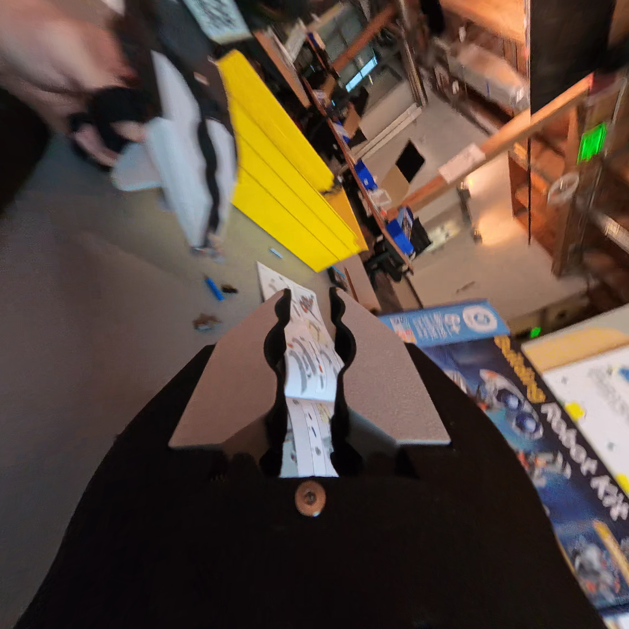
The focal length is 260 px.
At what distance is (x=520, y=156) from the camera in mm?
4615

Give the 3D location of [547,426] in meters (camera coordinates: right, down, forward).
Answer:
(0.256, 0.123, 0.290)

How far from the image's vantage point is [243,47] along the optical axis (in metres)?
1.170

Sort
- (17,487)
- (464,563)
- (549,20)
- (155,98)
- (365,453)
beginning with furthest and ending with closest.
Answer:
1. (549,20)
2. (155,98)
3. (17,487)
4. (365,453)
5. (464,563)

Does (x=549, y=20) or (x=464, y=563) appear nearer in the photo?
(x=464, y=563)

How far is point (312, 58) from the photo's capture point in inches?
189.49

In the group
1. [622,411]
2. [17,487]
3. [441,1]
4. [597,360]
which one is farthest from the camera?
[441,1]

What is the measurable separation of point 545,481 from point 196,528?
1.151 feet

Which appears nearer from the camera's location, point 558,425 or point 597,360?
point 558,425

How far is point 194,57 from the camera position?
170 mm

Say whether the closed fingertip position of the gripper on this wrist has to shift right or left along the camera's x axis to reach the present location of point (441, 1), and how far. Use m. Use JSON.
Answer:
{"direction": "right", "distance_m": 2.136}

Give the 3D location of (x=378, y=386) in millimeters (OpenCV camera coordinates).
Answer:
(19, 21, 78)

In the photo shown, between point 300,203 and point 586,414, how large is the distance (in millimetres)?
480

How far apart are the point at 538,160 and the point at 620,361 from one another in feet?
19.901

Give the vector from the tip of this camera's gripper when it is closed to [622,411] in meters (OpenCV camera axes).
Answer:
(0.402, 0.139, 0.190)

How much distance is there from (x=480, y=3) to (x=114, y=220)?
631.1cm

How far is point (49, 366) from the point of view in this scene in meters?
0.135

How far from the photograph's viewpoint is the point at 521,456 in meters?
0.273

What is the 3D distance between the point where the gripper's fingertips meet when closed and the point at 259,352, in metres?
0.070

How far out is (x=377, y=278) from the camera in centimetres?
453.0

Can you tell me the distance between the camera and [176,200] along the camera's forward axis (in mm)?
146

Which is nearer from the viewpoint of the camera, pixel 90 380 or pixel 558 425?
pixel 90 380

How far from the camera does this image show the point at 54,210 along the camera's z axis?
0.569 ft

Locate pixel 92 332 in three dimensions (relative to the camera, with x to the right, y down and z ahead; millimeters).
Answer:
(-132, 11, 157)

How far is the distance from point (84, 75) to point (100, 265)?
106mm

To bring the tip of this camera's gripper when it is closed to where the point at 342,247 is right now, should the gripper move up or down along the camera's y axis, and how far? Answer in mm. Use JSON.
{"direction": "up", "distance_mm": 98}

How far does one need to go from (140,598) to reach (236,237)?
0.334 meters
